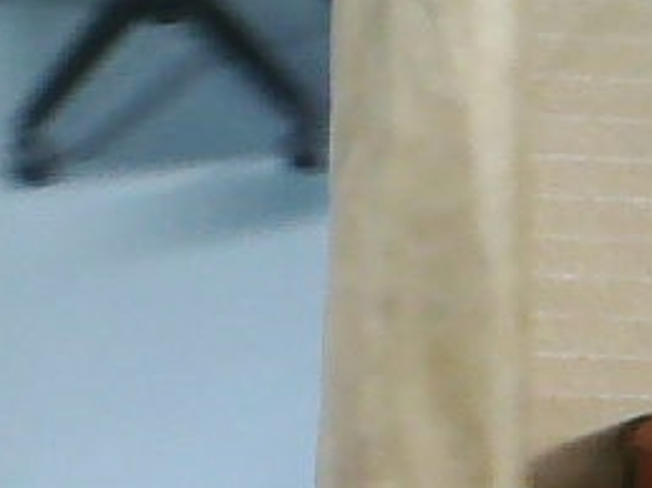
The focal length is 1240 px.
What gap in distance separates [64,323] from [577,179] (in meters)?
0.841

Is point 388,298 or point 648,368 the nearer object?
point 388,298

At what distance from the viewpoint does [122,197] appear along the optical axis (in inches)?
43.83

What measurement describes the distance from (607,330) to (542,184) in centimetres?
3.4

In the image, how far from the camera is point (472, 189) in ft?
0.287

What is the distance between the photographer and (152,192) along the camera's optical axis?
115.0 centimetres

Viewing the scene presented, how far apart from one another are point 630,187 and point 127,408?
84.1cm

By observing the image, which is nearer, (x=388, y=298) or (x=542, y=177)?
(x=388, y=298)

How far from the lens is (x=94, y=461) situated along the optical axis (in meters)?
1.043

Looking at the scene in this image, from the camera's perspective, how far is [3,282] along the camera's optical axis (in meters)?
1.057

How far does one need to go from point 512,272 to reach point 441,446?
1.3cm

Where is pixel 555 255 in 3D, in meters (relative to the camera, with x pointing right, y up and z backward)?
(0.048, -0.002, -0.261)

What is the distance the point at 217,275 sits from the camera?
1.131m

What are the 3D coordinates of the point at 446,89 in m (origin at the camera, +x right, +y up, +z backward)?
(0.009, 0.011, -0.088)

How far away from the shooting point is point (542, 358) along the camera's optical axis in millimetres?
259

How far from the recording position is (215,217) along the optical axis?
1259mm

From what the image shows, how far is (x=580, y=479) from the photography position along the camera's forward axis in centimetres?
26.0

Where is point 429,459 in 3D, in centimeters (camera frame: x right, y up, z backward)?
(0.7, -1.5, -8.7)
